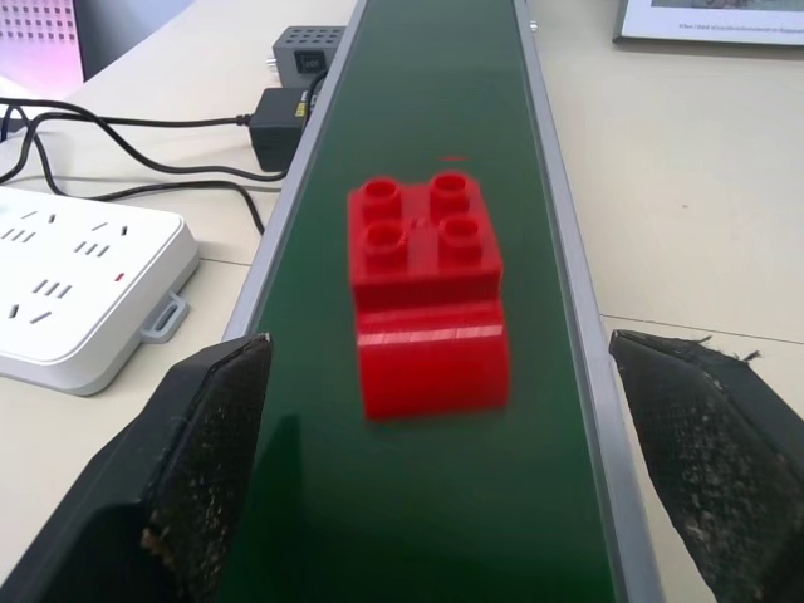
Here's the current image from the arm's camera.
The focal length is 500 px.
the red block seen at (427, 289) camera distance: 4.4 inches
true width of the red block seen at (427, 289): 1.3 inches
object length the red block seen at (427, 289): 2.4 inches
